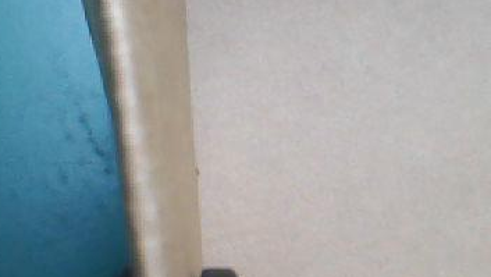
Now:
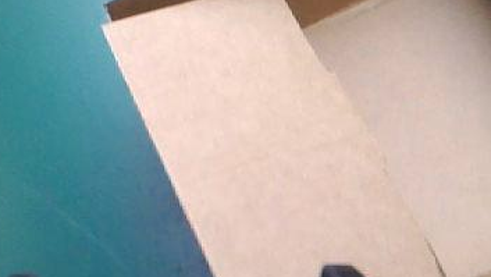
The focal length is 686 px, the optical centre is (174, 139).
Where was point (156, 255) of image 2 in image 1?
out of view
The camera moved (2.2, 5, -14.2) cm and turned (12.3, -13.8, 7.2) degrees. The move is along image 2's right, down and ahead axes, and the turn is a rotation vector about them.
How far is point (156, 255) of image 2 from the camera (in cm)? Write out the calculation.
Same point in image 1: out of view, so can't triangulate
Depth by eye ≈ 40.3 cm
